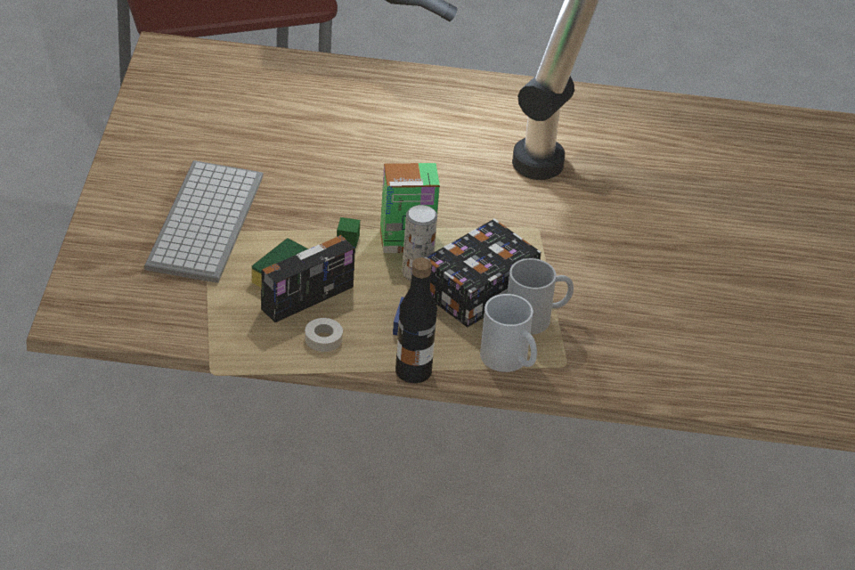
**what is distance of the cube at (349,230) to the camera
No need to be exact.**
I'd say 13 feet.

